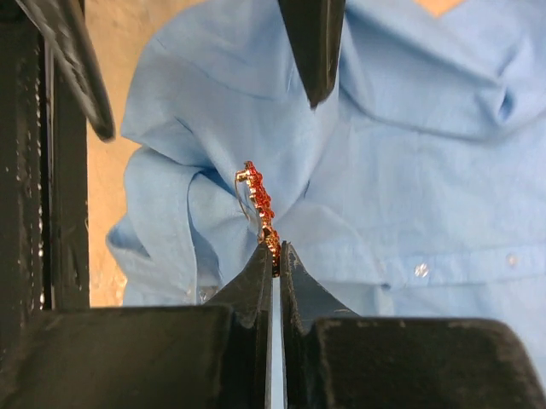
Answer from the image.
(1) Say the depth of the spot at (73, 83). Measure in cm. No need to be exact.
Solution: 9 centimeters
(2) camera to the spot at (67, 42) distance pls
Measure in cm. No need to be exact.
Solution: 9 centimeters
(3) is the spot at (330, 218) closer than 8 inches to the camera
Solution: no
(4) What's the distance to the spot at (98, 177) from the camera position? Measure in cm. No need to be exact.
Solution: 31 centimeters
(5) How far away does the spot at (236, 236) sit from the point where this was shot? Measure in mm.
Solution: 173 millimeters
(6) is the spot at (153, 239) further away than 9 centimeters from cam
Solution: yes
